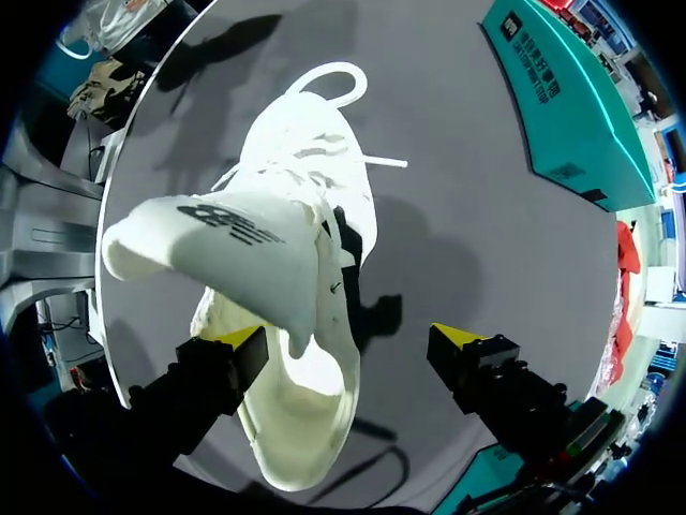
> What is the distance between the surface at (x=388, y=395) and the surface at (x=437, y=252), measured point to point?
15.1cm
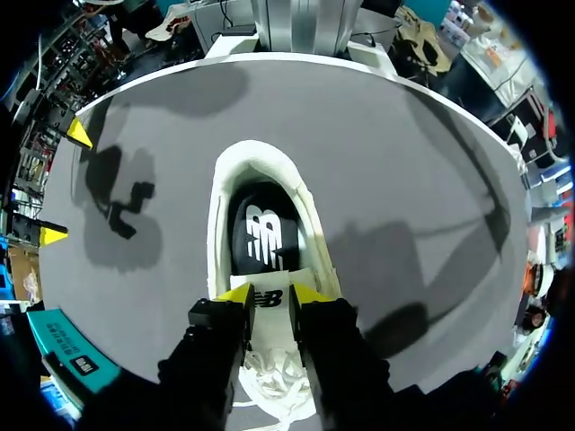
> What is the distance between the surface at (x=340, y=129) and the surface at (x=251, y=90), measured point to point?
14.8cm
